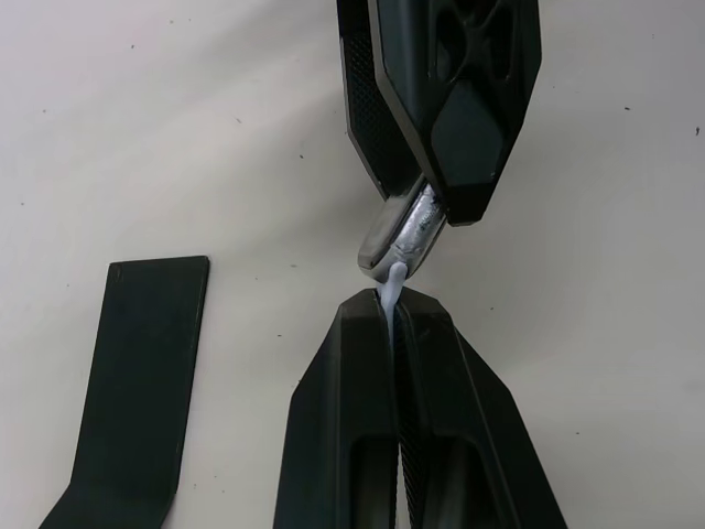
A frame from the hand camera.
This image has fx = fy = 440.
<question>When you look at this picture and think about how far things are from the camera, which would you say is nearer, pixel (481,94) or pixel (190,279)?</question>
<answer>Pretty sure it's pixel (481,94).</answer>
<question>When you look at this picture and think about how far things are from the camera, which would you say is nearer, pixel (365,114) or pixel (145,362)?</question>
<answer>Pretty sure it's pixel (365,114).</answer>
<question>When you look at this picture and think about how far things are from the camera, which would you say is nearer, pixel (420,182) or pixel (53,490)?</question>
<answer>Pretty sure it's pixel (420,182).</answer>
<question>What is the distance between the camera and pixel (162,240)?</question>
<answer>About 0.209 metres from the camera.</answer>
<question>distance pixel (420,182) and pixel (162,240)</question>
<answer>roughly 0.163 metres</answer>
